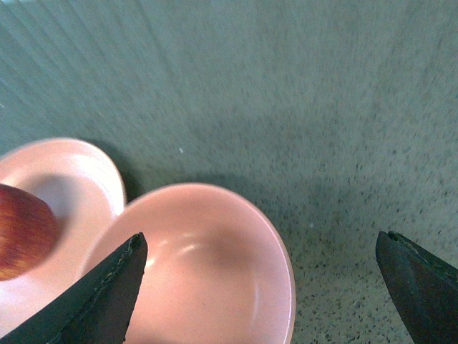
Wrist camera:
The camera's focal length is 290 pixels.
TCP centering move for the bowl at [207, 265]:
Left: 25 millimetres, then down: 97 millimetres
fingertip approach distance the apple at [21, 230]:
90 millimetres
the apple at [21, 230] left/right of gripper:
Left
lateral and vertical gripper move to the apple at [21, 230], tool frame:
Left: 168 millimetres, then down: 75 millimetres
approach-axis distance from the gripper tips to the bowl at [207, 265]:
76 millimetres
